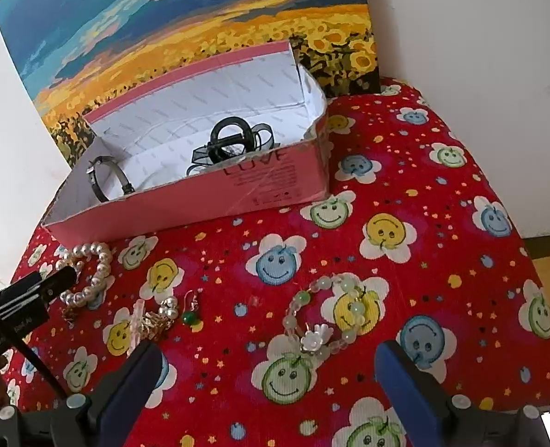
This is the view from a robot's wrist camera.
Input: how far is point (69,135) from point (393,360) in real life
Measure in centimetres. Round it. Tell me briefly.
Output: Approximately 50 cm.
Input: What's the straight distance from point (238,106) over to point (153,350) (centimetres)? Round it. Tell me briefly.
Output: roughly 29 cm
Input: Depth to point (153,350), please. Measure in centimetres. Round it. Tell me briefly.
Output: 9 cm, roughly.
Input: Please tell me whether point (90,62) or point (222,208) is farther from the camera. Tell me briefly.
Output: That would be point (90,62).
